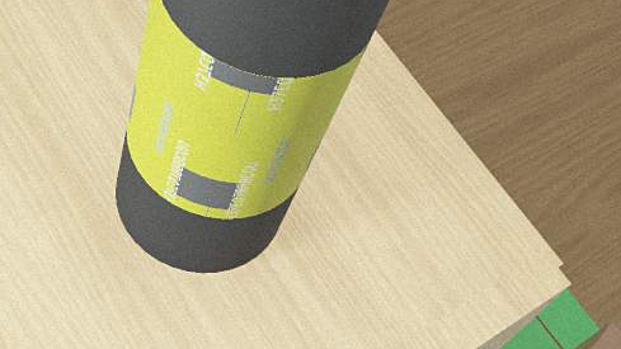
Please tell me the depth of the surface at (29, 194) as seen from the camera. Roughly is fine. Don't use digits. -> thirty-four centimetres
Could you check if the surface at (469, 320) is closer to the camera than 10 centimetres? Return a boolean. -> false
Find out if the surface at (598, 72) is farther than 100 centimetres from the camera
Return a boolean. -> true
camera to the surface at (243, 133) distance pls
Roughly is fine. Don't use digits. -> twenty-seven centimetres
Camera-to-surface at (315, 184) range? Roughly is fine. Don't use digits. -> thirty-seven centimetres
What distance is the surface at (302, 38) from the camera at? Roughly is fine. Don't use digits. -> twenty-four centimetres
